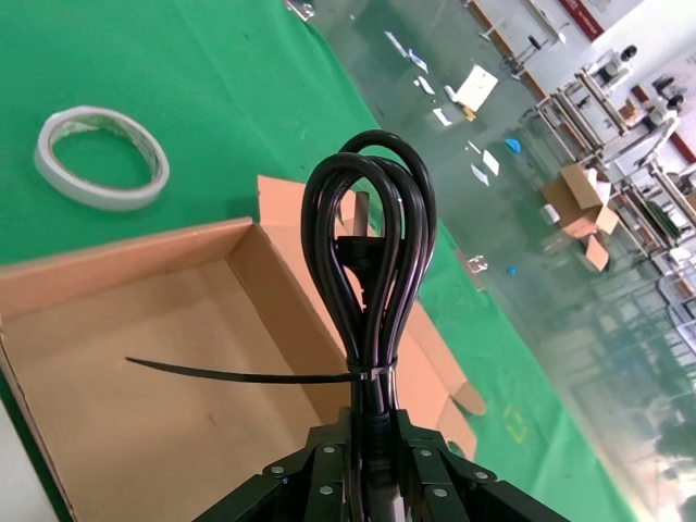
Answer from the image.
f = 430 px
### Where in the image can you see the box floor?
(143, 413)

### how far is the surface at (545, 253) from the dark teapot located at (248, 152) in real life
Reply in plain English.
I can't tell, because I don't see any dark teapot.

